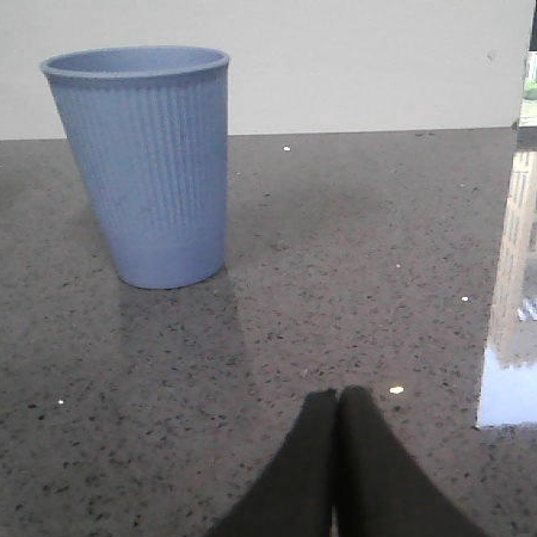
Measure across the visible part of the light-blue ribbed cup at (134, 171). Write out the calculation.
True size ≈ 12.2 cm
Opposite edges: (134, 47), (134, 284)
Size in pixels = 284 - 47 = 237 px
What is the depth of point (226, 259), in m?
0.328
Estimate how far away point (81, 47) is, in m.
0.515
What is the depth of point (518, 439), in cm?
20.6
